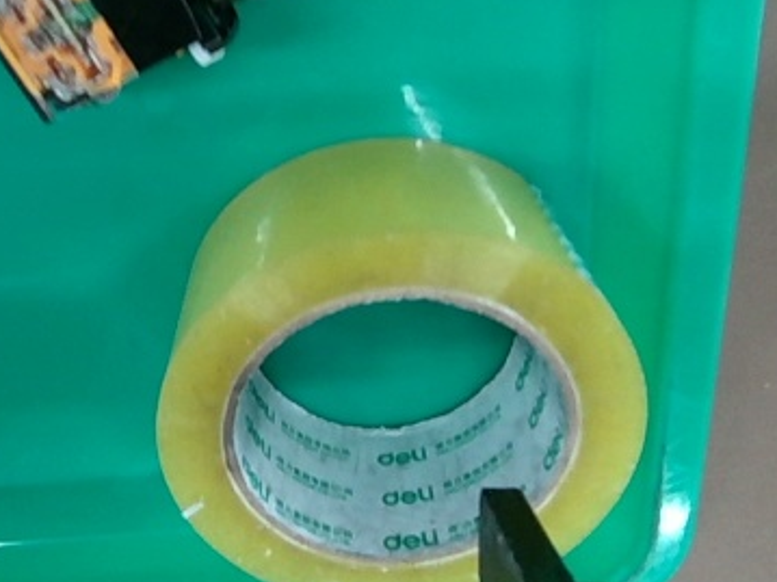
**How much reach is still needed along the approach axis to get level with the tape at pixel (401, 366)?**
0.076m.

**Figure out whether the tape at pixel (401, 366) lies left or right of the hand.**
Right.

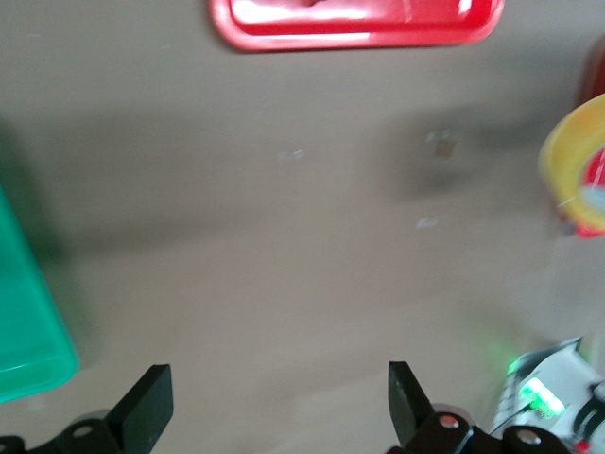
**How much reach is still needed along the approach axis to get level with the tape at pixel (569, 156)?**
0.198m.

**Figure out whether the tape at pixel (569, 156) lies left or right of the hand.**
Right.

